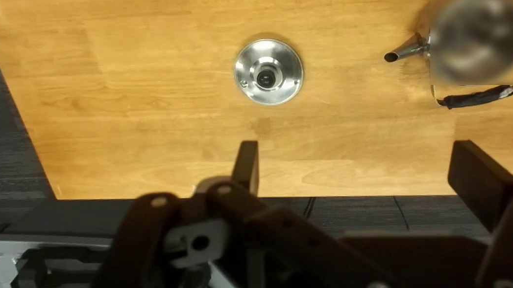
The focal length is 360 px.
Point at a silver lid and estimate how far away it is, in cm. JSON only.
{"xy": [281, 64], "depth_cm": 48.0}
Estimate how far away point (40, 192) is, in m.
1.660
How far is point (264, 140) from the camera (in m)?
0.554
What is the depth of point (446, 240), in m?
0.094
